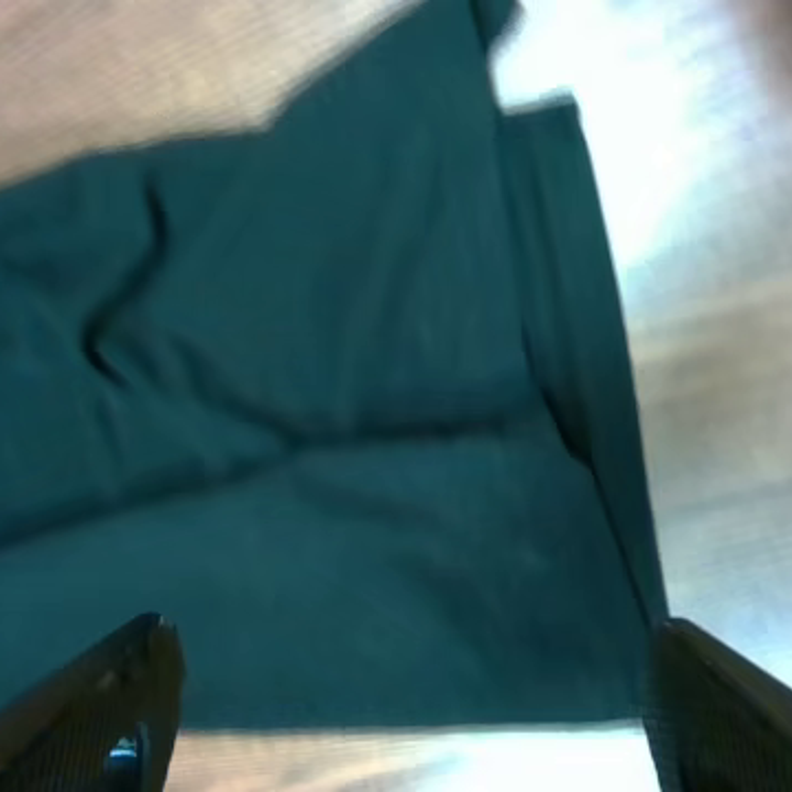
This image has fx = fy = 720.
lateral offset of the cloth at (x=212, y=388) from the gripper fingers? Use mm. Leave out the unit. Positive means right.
-91
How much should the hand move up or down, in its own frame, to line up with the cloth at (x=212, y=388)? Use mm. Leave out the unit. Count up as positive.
-61
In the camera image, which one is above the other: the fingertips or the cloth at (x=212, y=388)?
the cloth at (x=212, y=388)
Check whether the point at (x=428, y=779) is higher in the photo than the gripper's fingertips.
no
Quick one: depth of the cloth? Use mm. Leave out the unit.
323
